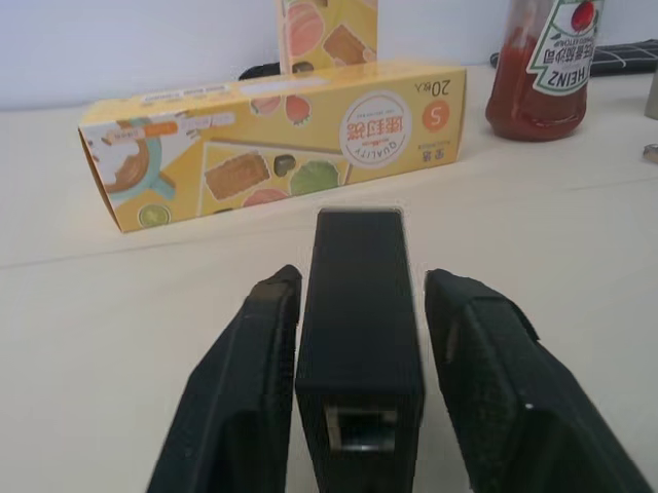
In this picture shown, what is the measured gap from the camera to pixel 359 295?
0.297 feet

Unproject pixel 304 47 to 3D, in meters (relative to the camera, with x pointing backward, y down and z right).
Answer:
(-0.275, -0.137, -0.016)

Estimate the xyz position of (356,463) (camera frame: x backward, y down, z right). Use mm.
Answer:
(-81, 43, 5)

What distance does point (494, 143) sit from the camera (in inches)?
12.07

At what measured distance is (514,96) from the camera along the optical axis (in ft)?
0.97

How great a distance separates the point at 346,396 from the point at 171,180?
0.18 metres

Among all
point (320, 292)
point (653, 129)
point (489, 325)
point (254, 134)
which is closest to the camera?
point (489, 325)

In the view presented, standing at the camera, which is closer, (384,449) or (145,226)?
(384,449)

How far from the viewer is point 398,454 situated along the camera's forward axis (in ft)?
0.26

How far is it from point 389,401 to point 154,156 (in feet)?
0.61

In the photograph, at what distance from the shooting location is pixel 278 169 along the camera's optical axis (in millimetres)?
235

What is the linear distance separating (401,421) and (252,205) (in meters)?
0.19

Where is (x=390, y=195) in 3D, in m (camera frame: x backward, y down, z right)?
(-0.246, -0.032, 0.037)

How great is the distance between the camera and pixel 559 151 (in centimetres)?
28.7

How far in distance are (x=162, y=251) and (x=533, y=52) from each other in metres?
0.27

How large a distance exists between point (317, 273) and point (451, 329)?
0.108ft

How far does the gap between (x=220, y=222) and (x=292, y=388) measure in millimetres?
164

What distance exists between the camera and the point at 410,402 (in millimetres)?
71

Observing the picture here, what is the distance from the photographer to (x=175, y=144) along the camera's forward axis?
208 mm

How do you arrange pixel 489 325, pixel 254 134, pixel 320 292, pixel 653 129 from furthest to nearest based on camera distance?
pixel 653 129 > pixel 254 134 > pixel 320 292 > pixel 489 325

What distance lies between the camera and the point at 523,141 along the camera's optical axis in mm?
307

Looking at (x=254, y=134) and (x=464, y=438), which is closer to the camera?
(x=464, y=438)

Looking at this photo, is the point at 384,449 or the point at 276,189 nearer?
the point at 384,449
